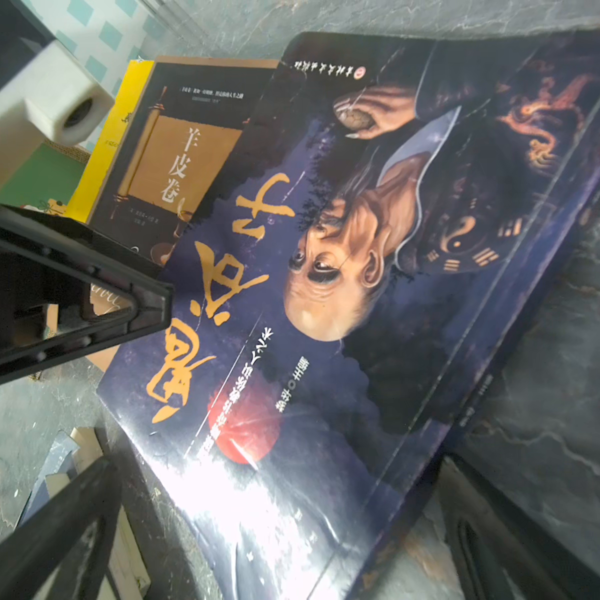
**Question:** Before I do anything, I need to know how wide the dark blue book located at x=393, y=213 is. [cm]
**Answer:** I'd estimate 20.2 cm.

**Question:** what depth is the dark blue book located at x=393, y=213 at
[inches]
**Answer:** Maybe 4.7 in.

